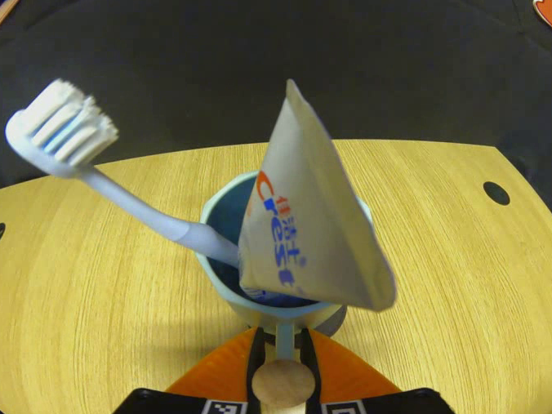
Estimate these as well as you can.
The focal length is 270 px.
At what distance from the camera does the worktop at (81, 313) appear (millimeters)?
226

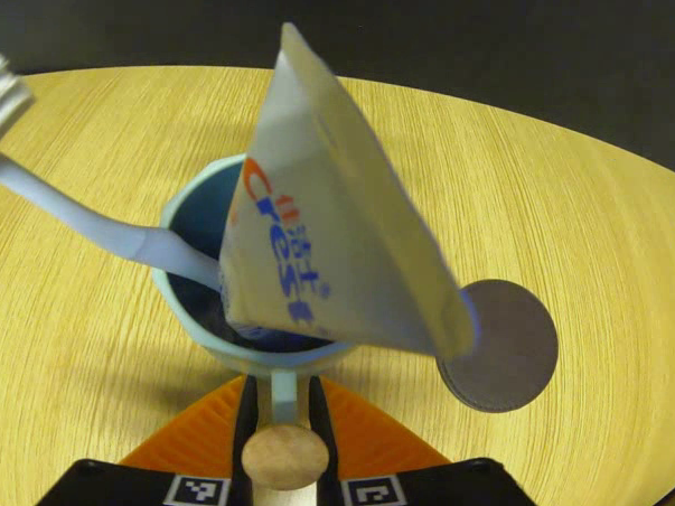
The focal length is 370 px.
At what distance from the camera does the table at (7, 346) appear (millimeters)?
189

